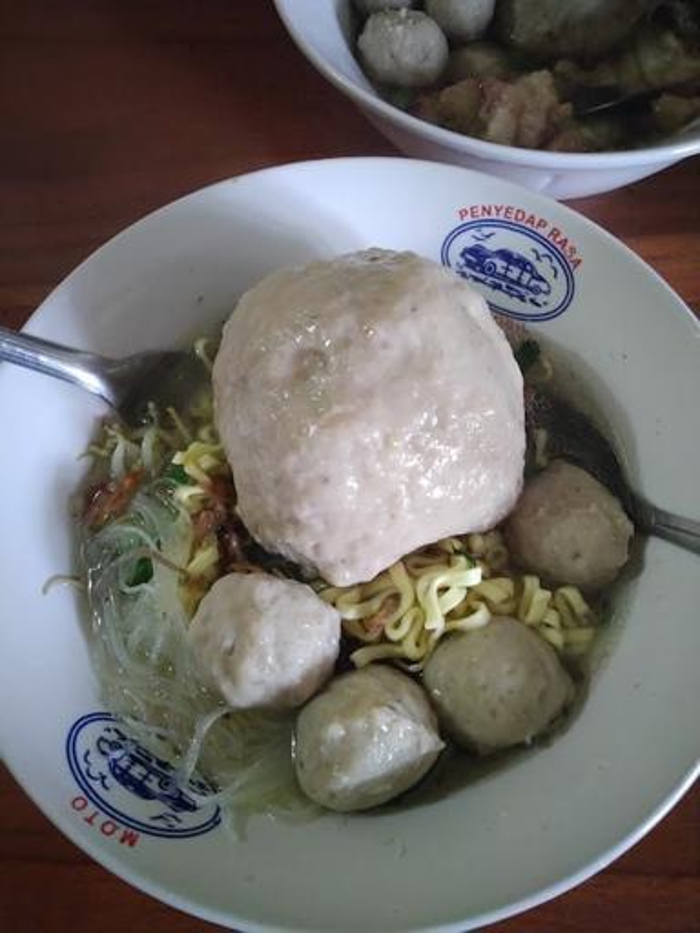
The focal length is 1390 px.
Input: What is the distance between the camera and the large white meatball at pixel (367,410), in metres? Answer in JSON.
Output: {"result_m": 0.356}
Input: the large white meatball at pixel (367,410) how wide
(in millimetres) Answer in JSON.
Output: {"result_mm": 80}
